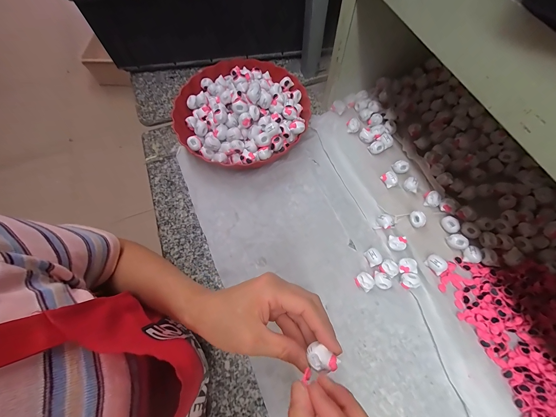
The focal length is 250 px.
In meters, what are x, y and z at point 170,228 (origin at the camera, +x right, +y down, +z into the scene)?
(-0.181, 0.034, 0.413)

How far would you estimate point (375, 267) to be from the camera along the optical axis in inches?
14.75

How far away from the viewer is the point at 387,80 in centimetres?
47.6

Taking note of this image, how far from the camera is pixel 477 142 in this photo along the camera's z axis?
17.07 inches

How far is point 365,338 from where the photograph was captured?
0.341 metres

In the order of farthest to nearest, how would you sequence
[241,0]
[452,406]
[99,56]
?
1. [99,56]
2. [241,0]
3. [452,406]

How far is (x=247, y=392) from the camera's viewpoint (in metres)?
0.319

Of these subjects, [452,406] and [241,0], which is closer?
[452,406]

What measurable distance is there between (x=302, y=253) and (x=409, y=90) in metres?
0.380

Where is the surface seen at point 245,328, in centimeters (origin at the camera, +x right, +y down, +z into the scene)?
(-2.7, 9.9, 20.5)

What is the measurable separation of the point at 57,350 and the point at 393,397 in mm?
360

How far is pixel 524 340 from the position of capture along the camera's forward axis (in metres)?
0.316

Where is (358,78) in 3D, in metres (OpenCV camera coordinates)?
(0.150, -0.244, 0.462)

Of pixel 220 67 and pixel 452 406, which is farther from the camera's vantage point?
pixel 220 67

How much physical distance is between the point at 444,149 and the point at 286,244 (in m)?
0.328

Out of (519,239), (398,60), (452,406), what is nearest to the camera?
(452,406)

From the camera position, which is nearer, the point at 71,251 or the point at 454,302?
the point at 71,251

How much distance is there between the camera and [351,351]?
0.334 m

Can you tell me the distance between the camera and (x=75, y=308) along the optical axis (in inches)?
7.11

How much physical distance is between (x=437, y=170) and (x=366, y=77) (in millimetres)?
214

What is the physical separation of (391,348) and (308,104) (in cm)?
42.1

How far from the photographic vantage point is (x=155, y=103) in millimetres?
529

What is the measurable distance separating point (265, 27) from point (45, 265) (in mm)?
638
